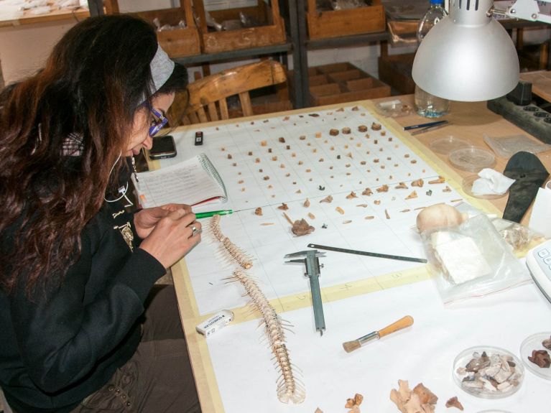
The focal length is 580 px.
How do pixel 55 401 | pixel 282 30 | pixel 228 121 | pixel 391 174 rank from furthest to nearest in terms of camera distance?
pixel 282 30 > pixel 228 121 > pixel 391 174 > pixel 55 401

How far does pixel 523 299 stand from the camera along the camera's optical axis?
118 cm

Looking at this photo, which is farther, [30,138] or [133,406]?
[133,406]

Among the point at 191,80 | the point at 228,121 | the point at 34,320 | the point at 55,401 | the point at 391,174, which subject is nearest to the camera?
the point at 34,320

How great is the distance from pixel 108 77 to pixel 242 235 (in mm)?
551

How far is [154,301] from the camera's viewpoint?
1.66m

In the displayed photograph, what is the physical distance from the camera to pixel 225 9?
3102 mm

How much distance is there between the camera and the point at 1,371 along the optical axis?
1216mm

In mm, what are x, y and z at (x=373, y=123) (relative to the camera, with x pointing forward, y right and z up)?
(2057, 350, 297)

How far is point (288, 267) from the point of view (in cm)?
134

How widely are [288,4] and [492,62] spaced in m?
1.84

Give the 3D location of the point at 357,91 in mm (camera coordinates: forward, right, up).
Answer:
(3074, 436, 612)

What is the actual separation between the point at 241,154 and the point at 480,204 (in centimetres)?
79

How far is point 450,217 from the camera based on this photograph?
138 centimetres

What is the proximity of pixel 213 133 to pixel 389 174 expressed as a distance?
2.30 feet

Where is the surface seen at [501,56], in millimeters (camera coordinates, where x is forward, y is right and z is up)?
(1216, 476, 316)

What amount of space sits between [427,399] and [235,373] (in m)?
0.34

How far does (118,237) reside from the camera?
1.37 m

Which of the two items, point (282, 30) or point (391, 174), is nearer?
point (391, 174)

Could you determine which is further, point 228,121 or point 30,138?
point 228,121

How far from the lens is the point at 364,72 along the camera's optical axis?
334 centimetres

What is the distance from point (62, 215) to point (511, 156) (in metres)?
1.25

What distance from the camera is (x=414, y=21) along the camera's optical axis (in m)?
2.87
